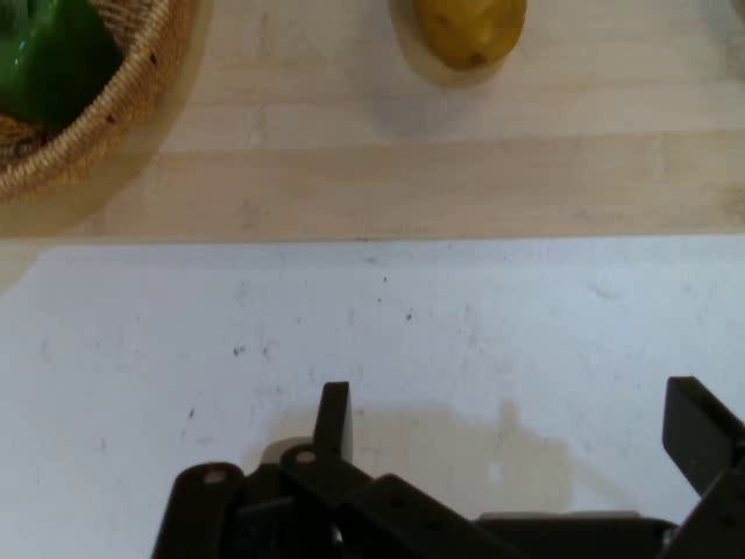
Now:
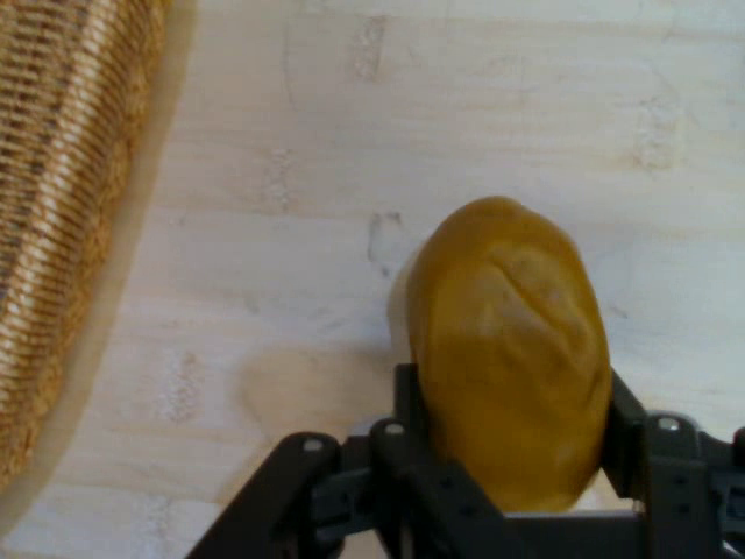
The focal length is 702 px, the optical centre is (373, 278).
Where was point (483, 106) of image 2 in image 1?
out of view
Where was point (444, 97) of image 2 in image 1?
out of view
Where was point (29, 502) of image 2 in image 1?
[188, 102]
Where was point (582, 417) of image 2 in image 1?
out of view
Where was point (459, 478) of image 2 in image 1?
on the gripper
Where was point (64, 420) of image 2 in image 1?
[202, 54]
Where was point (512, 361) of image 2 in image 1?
out of view
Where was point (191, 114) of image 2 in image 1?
out of view
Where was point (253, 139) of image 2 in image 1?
out of view
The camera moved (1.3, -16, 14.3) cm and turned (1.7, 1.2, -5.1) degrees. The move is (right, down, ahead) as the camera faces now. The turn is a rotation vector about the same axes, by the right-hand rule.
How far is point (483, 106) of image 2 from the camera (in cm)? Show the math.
Match in image 1: out of view, so can't triangulate
Estimated depth ~ 23.4 cm
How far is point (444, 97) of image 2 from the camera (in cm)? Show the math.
Match in image 1: out of view, so can't triangulate
Estimated depth ~ 23.6 cm
